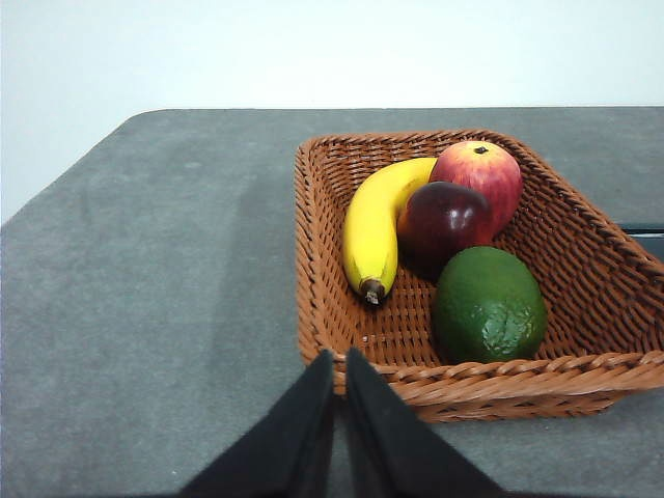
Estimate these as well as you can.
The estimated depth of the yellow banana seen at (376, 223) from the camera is 0.316 meters.
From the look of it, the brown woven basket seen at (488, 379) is 0.189 meters from the camera.
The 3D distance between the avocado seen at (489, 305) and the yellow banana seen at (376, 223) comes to 0.106 meters.
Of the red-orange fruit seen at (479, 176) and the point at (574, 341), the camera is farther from the red-orange fruit seen at (479, 176).
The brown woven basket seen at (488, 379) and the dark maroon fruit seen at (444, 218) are 0.132 meters apart.
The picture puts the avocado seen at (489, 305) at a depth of 0.234 meters.
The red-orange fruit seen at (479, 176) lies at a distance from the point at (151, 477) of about 0.269 meters.
